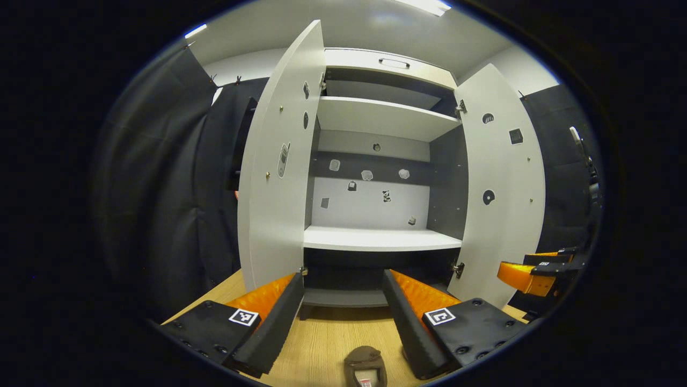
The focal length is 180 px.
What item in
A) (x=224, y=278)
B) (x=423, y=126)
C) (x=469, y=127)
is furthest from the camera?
(x=224, y=278)

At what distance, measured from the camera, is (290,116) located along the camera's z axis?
0.762ft

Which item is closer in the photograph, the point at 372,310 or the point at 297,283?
the point at 297,283

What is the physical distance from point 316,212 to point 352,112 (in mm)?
460

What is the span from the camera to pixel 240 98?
0.843 m

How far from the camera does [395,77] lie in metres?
0.433

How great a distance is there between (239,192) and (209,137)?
1.020 meters

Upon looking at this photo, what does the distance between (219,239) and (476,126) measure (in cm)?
126.4

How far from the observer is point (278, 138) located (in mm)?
205

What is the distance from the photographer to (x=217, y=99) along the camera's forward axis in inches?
30.63

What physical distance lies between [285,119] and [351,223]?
0.563 metres

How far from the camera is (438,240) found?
0.445 metres

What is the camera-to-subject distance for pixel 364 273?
561mm

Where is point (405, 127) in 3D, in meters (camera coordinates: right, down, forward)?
(0.250, -0.307, 0.592)

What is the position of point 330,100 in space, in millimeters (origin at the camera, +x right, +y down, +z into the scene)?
(-35, -329, 446)

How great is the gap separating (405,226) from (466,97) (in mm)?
639

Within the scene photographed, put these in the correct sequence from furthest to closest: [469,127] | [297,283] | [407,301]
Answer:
1. [469,127]
2. [297,283]
3. [407,301]

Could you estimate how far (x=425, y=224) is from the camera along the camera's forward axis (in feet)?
2.322

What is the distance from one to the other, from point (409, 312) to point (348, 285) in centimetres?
46.5

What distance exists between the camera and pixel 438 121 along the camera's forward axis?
0.477 m

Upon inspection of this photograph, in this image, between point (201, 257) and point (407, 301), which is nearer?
point (407, 301)

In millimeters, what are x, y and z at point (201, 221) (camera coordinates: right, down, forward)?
(-776, 157, 708)
